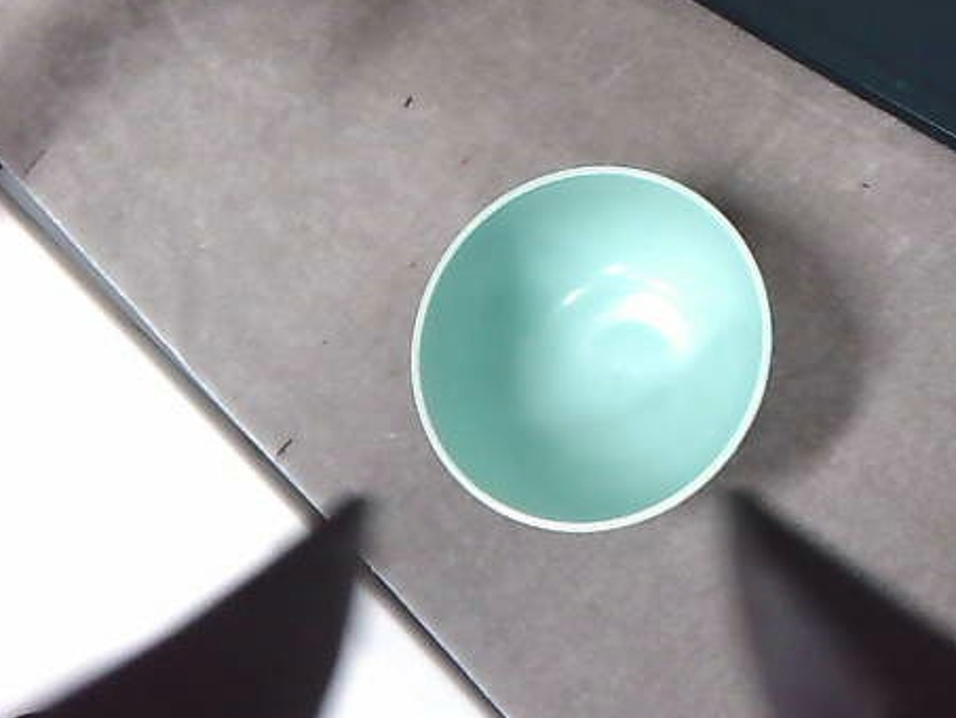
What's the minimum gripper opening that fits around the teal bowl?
~117 millimeters

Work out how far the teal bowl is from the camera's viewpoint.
~356 millimeters

